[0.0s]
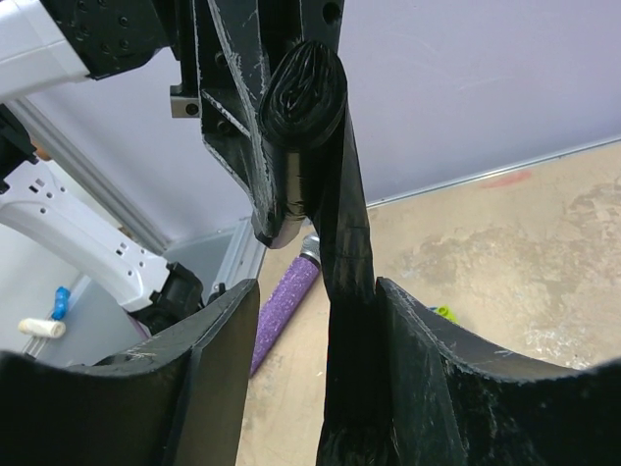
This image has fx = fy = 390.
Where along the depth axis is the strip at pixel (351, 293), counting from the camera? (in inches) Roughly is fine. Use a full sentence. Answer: The strip at pixel (351, 293) lies at roughly 4 inches from the camera.
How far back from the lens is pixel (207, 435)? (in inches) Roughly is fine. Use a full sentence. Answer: Pixel (207, 435) has a depth from the camera of 3 inches.
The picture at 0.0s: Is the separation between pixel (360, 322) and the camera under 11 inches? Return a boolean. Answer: true
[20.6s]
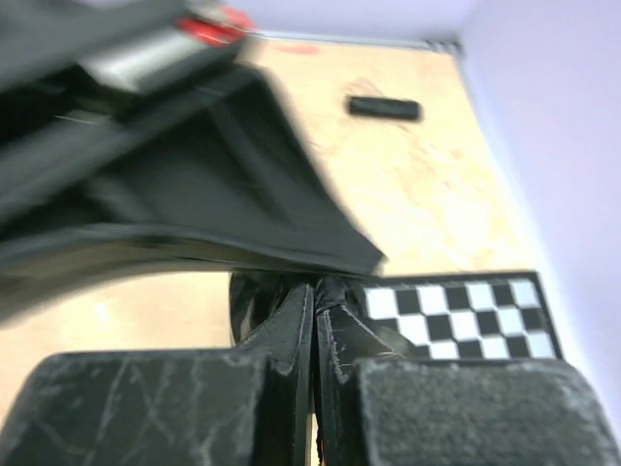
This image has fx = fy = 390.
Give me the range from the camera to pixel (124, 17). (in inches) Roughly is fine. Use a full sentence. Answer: From where the picture was taken, pixel (124, 17) is about 4 inches away.
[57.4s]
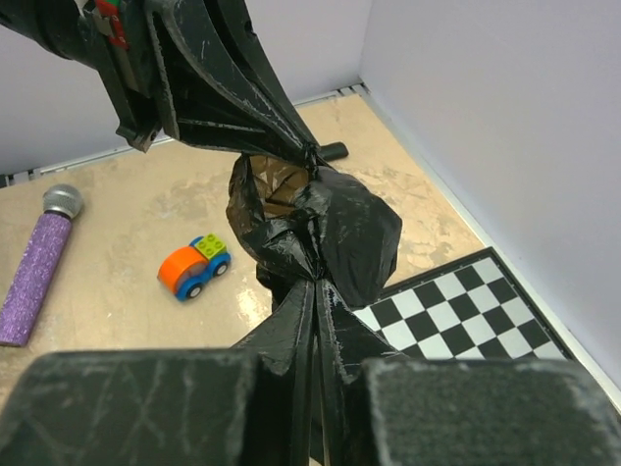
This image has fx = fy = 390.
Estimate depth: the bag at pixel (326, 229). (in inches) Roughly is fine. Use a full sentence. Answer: The depth of the bag at pixel (326, 229) is 6 inches.
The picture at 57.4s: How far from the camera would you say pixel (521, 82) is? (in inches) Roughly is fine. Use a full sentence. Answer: The distance from the camera to pixel (521, 82) comes out to 20 inches.
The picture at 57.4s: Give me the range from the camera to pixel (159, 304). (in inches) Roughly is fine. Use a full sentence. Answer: The distance from the camera to pixel (159, 304) is 21 inches.
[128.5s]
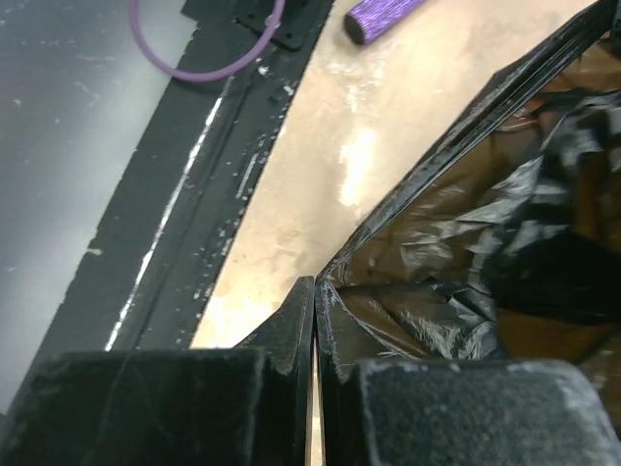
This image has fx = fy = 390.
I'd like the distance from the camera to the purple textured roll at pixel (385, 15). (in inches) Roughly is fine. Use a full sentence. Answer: Relative to the camera, the purple textured roll at pixel (385, 15) sits at a depth of 15 inches.
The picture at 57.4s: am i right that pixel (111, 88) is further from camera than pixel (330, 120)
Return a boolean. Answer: false
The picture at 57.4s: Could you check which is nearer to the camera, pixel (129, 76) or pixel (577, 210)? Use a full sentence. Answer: The nearer to the camera, of pixel (129, 76) and pixel (577, 210), is pixel (129, 76).
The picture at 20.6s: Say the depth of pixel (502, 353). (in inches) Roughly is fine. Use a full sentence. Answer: Pixel (502, 353) is at a depth of 19 inches.
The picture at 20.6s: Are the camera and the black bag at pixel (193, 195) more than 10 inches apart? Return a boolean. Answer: false
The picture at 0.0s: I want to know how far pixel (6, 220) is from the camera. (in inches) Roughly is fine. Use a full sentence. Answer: Judging by eye, pixel (6, 220) is 15 inches from the camera.
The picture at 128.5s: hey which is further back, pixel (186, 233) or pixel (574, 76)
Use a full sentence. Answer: Measured from the camera, the farther of pixel (186, 233) and pixel (574, 76) is pixel (186, 233).
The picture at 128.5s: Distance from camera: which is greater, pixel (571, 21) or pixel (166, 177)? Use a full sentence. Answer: Of pixel (571, 21) and pixel (166, 177), the one farther from the camera is pixel (166, 177).
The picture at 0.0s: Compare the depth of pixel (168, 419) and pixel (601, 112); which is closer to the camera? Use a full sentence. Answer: From the camera's viewpoint, the closer of pixel (168, 419) and pixel (601, 112) is pixel (168, 419).
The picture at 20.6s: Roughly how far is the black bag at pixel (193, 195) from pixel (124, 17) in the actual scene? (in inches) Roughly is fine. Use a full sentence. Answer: The distance from the black bag at pixel (193, 195) to pixel (124, 17) is 2 inches.
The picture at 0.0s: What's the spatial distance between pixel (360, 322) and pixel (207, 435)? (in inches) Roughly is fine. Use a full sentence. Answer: Measured point to point, pixel (360, 322) and pixel (207, 435) are 2 inches apart.
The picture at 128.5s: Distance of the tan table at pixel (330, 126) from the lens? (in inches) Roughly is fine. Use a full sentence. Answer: The range from the camera to the tan table at pixel (330, 126) is 16 inches.
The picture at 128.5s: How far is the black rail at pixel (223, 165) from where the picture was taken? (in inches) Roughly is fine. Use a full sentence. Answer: Along the camera's viewing axis, the black rail at pixel (223, 165) is 15 inches out.
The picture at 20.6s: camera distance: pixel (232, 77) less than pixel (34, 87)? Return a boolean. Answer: false
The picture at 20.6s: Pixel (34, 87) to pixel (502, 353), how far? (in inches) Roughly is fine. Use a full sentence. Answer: As the crow flies, pixel (34, 87) to pixel (502, 353) is 21 inches.
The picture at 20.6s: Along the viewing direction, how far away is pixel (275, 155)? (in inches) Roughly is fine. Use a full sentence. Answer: From the lens, pixel (275, 155) is about 5 inches away.
